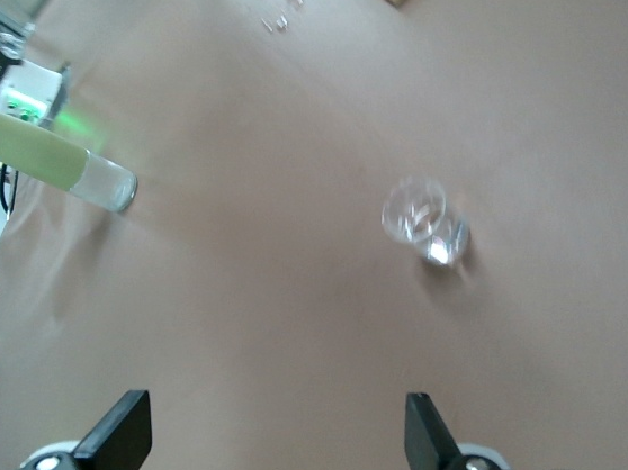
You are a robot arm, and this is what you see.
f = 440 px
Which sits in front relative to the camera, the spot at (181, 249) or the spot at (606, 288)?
The spot at (606, 288).
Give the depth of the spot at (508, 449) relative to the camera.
Around 27 centimetres.
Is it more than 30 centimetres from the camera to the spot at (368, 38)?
Yes.
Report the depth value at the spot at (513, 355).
Around 29 centimetres.
